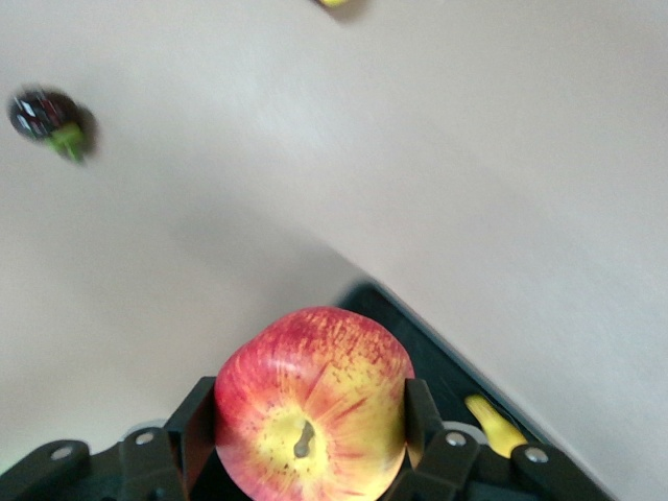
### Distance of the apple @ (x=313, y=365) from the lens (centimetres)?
12.7

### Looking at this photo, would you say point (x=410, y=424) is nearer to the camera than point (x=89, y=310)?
Yes.

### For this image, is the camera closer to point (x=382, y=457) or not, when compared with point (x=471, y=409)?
Yes.

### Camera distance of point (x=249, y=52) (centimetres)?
40.8

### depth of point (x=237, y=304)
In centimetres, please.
41.8

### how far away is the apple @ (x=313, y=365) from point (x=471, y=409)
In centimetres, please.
29.2

